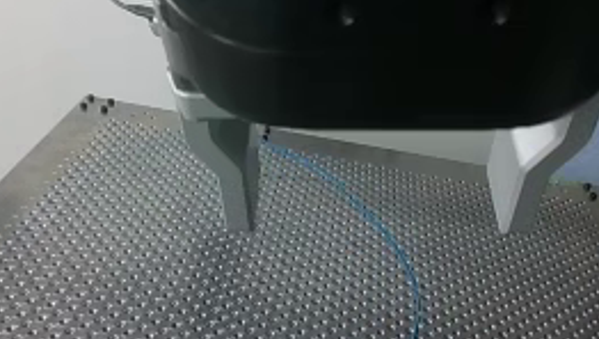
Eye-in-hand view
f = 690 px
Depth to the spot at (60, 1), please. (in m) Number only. 1.51
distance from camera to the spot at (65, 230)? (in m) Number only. 0.78
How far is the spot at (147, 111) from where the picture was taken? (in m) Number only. 1.07
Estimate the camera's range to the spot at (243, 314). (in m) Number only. 0.70
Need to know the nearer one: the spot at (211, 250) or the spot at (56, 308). spot at (56, 308)
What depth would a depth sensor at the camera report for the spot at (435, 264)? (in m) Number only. 0.82
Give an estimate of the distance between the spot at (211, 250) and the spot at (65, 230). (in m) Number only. 0.16
